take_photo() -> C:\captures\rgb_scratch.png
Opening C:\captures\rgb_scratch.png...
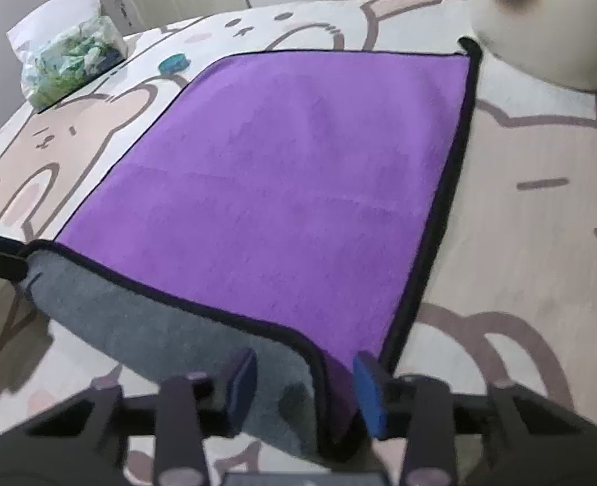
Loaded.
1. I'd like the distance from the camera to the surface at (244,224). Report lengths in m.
~0.267 meters
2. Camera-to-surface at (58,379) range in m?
~0.237 meters
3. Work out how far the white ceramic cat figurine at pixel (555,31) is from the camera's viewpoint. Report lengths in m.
~0.245 meters
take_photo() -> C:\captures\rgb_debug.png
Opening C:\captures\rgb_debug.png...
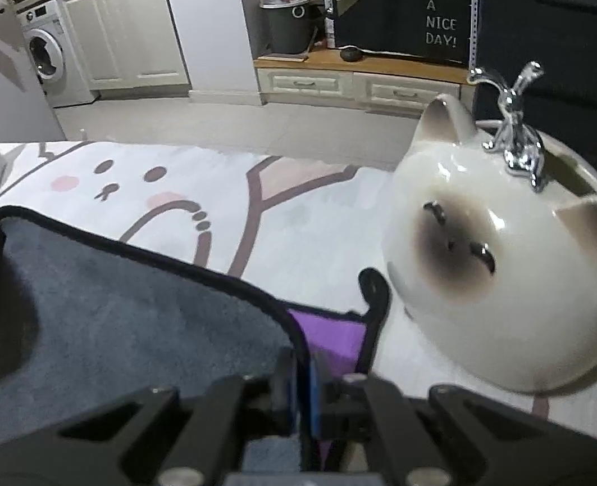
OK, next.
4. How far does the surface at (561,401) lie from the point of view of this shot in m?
~0.198 meters
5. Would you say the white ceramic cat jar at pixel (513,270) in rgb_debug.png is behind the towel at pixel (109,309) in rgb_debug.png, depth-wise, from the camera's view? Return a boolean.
False
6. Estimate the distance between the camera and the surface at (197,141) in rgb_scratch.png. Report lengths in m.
~0.345 meters
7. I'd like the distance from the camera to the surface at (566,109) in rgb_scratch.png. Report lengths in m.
~0.259 meters
